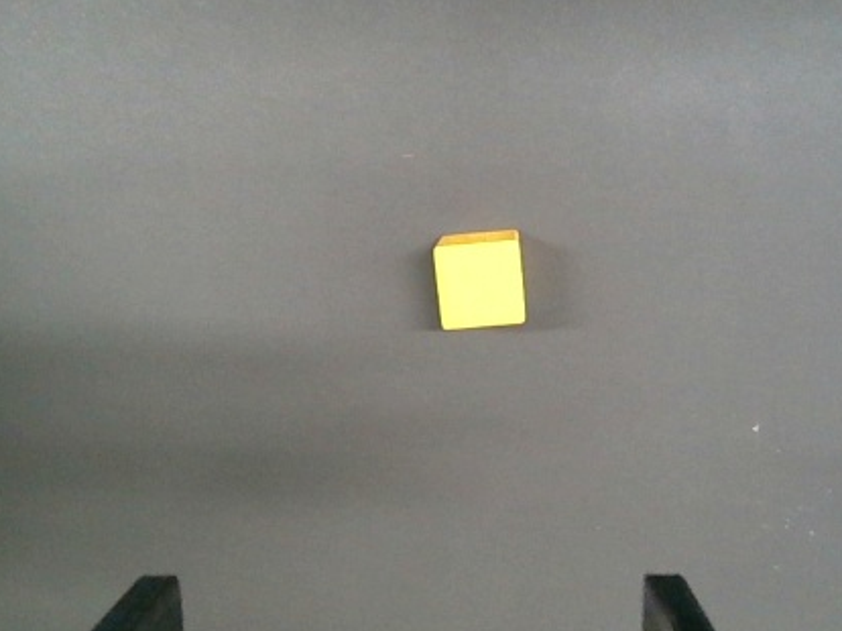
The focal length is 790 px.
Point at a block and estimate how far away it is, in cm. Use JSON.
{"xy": [476, 265], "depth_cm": 46.2}
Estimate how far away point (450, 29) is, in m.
0.477
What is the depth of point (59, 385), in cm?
54.5
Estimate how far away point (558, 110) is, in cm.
48.4
